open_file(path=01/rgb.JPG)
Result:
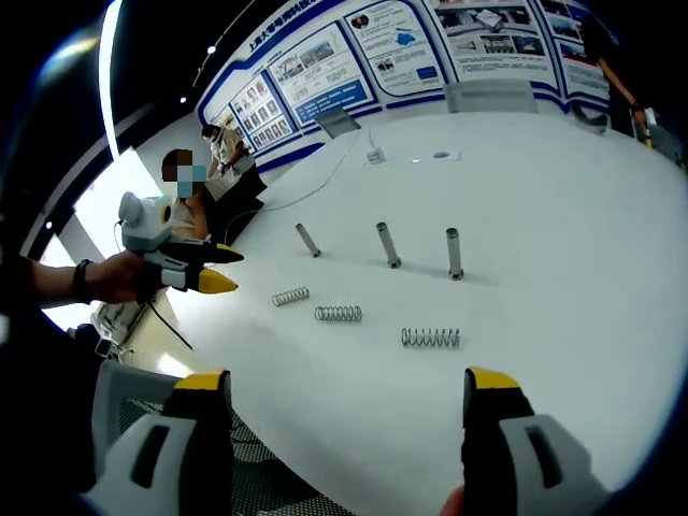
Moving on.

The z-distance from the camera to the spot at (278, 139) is 282.6 cm.
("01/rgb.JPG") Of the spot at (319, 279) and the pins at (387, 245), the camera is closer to the pins at (387, 245).
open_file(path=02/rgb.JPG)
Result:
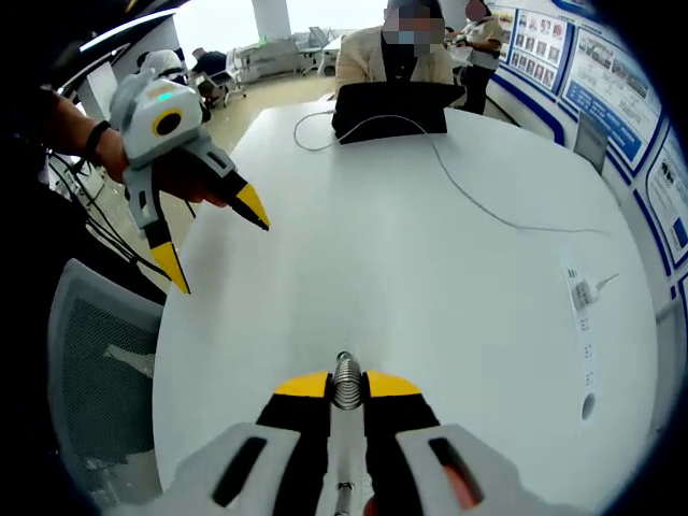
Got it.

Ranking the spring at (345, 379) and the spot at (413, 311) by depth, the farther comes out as the spot at (413, 311).
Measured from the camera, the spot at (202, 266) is 25.0 cm away.
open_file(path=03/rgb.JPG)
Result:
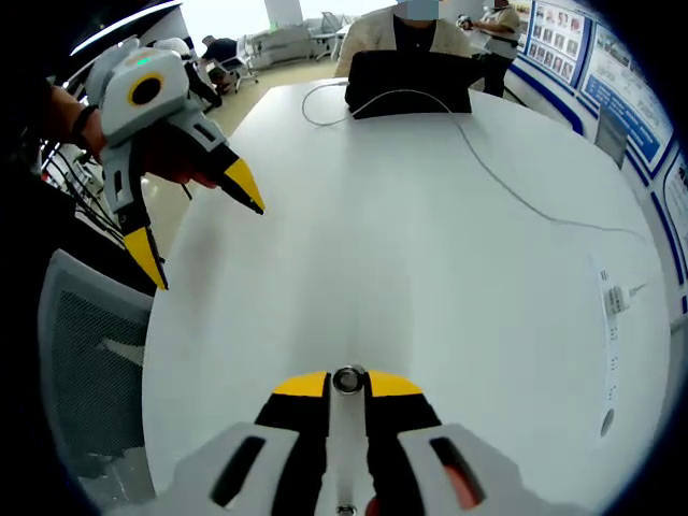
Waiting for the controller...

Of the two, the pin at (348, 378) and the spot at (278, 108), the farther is the spot at (278, 108).
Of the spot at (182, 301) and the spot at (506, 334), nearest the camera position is the spot at (506, 334).
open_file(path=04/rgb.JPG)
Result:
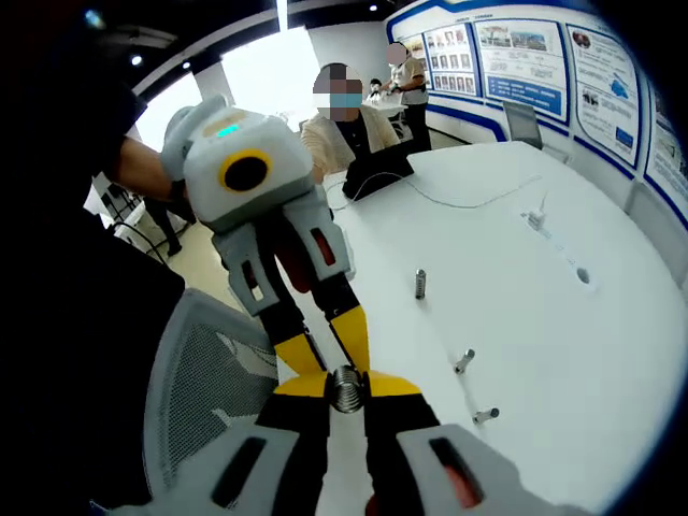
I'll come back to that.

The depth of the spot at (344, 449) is 21.1 cm.
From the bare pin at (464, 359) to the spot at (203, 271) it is 230.2 cm.
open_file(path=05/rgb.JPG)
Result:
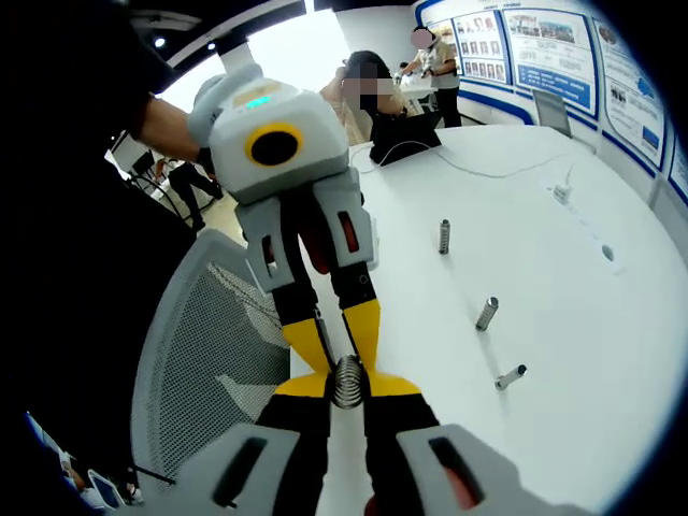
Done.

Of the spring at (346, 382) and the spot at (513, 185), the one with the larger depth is the spot at (513, 185).
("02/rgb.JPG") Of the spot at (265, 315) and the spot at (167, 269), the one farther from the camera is the spot at (265, 315).
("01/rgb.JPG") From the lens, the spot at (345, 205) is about 42.6 cm away.
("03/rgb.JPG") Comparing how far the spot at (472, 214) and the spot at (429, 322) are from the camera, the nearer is the spot at (429, 322).
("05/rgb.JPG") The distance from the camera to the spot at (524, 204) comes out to 33.7 cm.
